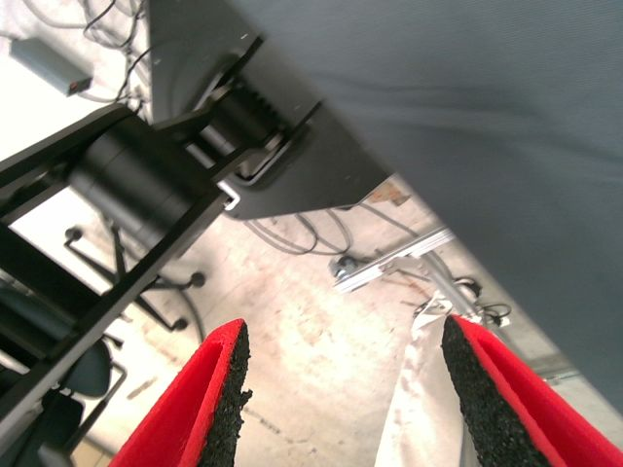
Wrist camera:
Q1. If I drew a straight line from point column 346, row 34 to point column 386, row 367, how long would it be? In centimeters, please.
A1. 174.3 cm.

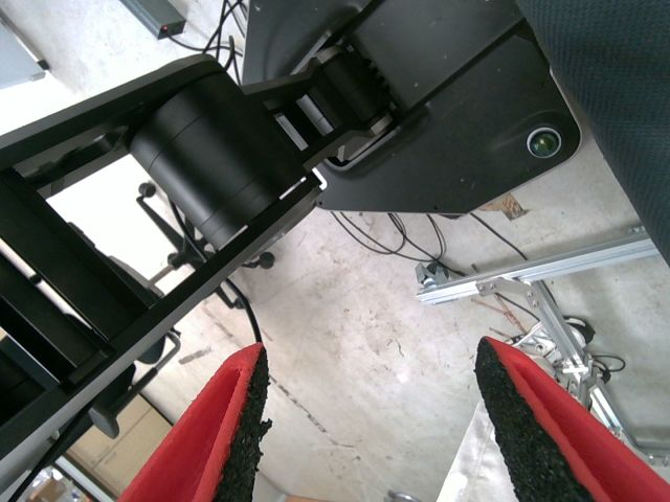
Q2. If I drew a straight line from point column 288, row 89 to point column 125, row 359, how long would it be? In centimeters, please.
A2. 43.5 cm.

